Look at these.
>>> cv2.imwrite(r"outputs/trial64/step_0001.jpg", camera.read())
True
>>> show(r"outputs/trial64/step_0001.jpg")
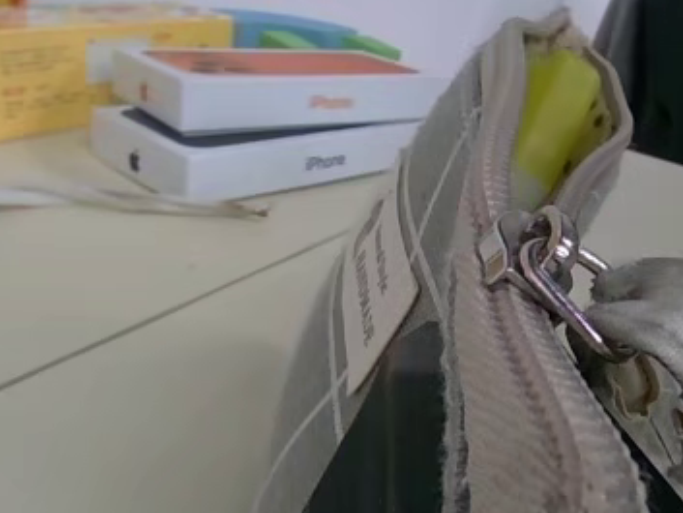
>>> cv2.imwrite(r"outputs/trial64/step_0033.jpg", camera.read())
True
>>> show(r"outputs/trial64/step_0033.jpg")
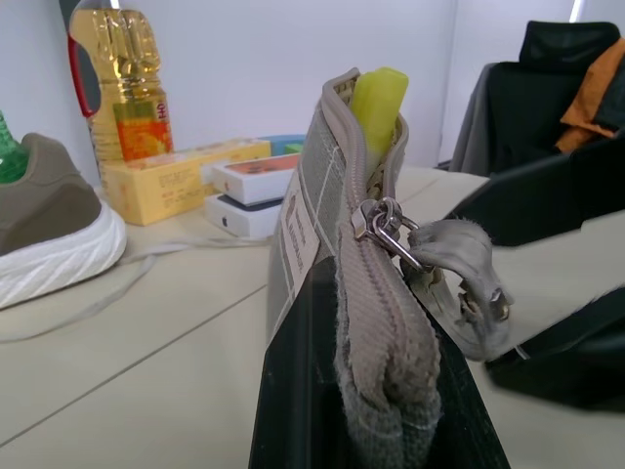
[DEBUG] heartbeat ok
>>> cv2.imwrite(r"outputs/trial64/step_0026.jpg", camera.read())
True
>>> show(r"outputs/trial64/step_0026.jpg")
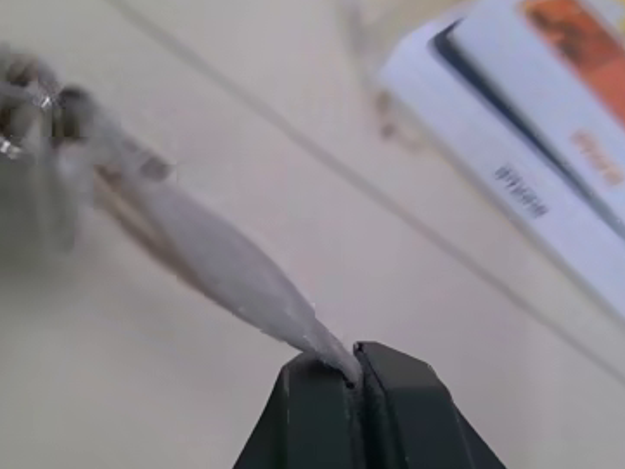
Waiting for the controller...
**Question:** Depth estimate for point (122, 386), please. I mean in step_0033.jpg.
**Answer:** 0.203 meters

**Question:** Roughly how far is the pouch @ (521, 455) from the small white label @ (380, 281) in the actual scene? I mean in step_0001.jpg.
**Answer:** 0.062 meters

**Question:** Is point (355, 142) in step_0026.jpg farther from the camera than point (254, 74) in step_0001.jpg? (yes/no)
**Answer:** No

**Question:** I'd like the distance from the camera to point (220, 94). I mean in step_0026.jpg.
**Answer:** 0.288 meters

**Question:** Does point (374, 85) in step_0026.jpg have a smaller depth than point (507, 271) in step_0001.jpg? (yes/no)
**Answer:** No

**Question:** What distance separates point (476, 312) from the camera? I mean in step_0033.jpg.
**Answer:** 0.071 meters

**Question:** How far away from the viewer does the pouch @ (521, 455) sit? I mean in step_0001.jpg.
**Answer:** 0.057 meters

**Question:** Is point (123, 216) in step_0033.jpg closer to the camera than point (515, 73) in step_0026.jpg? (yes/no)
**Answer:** No

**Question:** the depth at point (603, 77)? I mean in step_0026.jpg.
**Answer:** 0.337 meters

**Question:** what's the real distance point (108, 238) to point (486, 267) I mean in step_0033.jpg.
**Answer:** 0.314 meters

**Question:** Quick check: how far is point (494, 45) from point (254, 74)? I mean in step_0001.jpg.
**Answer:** 0.310 meters

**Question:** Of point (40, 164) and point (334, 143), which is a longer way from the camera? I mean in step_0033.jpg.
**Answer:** Point (40, 164)

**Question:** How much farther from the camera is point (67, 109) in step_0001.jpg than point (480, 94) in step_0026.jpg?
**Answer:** 0.122 meters

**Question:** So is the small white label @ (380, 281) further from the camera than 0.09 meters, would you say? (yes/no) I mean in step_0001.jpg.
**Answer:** Yes

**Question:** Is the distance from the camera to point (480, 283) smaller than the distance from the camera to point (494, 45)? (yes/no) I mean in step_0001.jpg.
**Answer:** Yes

